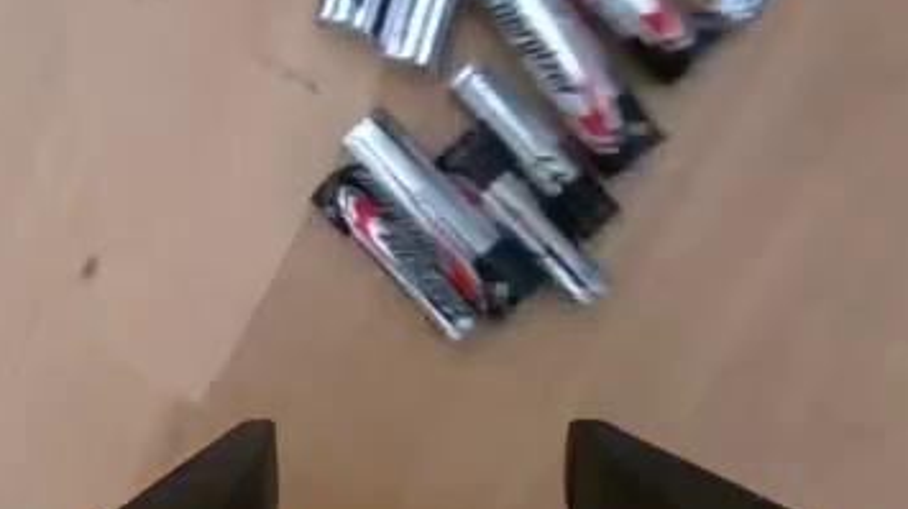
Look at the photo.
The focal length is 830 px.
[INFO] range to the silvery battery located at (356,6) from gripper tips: 4 inches.
